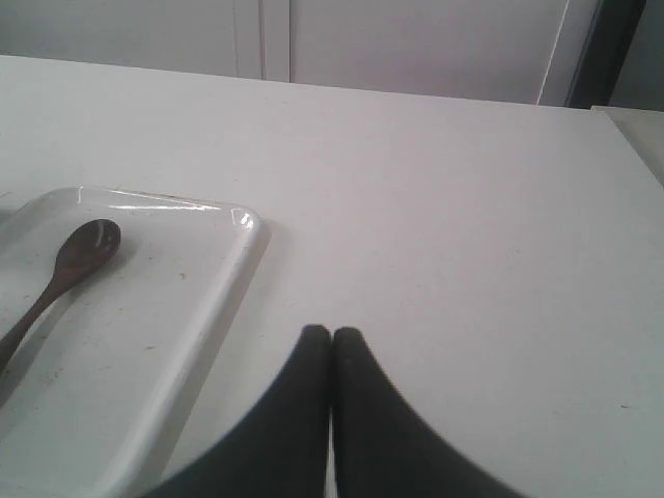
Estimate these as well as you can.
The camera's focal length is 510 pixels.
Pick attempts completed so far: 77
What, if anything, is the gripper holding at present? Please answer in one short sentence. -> The gripper is not holding anything.
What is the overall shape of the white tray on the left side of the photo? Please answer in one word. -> Rectangular
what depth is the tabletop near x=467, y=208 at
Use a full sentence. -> Seen from the camera, the tabletop near x=467, y=208 lies at a depth of 47.8 cm.
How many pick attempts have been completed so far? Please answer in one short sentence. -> So far, 77 pick attempts have been completed.
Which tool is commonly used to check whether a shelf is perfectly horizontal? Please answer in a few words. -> A spirit level
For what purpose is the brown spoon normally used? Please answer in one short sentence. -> It is normally used for stirring or serving food.
